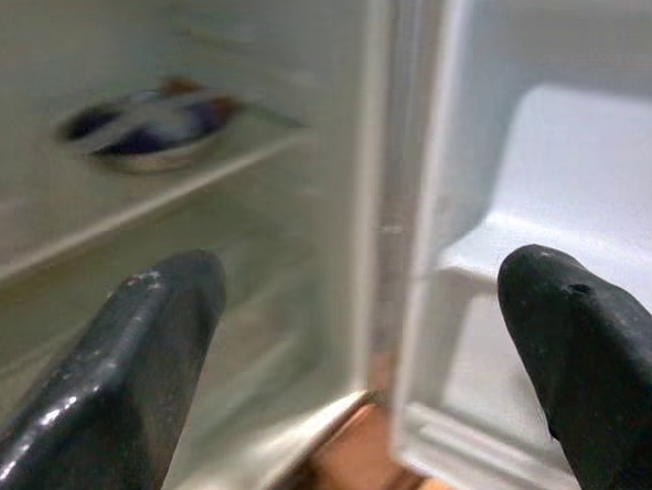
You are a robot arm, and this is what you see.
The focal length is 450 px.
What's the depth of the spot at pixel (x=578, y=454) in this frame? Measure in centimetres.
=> Looks like 7.3 cm.
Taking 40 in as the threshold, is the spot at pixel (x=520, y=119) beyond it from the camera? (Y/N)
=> N
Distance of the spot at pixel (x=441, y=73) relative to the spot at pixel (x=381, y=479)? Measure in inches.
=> They're about 21.2 in apart.
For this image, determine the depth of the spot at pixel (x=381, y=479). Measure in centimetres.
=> It's about 62.9 cm away.
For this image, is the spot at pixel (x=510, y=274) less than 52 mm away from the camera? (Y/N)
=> N
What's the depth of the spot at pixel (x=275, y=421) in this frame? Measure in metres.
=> I'd estimate 0.634 m.
